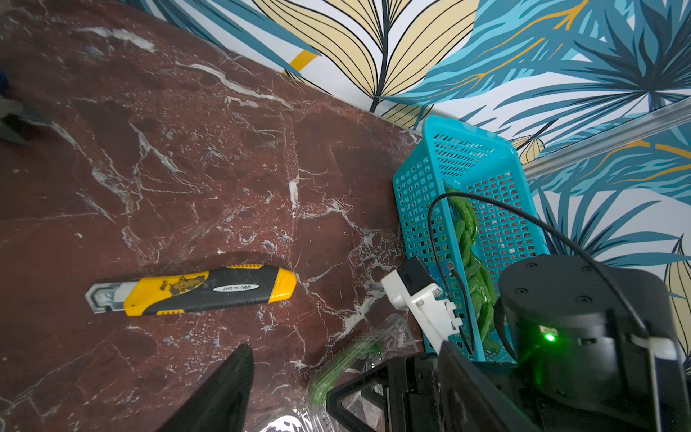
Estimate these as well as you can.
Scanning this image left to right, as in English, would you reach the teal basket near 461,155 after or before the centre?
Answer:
After.
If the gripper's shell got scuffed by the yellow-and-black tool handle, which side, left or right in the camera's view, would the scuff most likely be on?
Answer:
Left.
